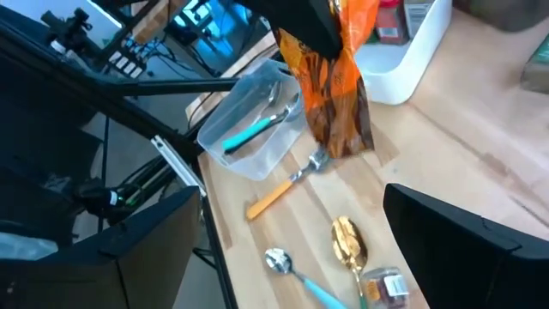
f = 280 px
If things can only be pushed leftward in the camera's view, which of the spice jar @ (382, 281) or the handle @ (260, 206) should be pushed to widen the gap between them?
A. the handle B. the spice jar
A.

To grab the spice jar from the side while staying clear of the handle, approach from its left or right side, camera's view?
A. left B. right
B.

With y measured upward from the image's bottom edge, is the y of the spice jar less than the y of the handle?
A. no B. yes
B.

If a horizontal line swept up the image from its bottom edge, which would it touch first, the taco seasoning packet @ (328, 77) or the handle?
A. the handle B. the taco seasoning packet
A.

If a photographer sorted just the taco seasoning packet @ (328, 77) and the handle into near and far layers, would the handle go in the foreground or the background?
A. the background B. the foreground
A.

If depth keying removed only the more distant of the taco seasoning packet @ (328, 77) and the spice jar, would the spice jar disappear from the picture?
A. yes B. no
A.

